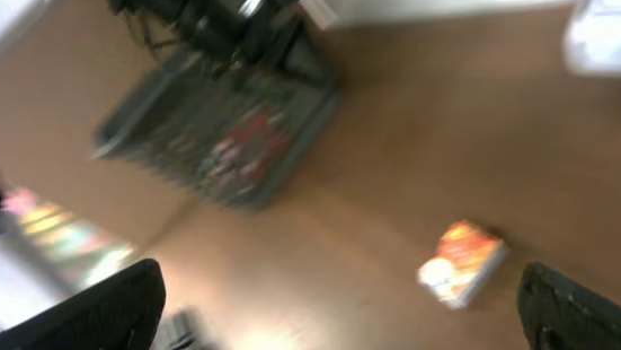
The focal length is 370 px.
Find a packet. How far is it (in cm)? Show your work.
Pixel: (463, 263)
Edge pixels: (439, 245), (483, 279)
Size in pixels = √((483 − 439)² + (279 − 245)²) = 56 px
Actual size ≈ 5.3 cm
Depth = focal length × actual size / size in pixels = 370 × 5.3 / 56 = 35.0 cm
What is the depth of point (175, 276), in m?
0.715
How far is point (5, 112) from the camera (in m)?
0.745
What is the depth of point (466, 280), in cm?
35.7
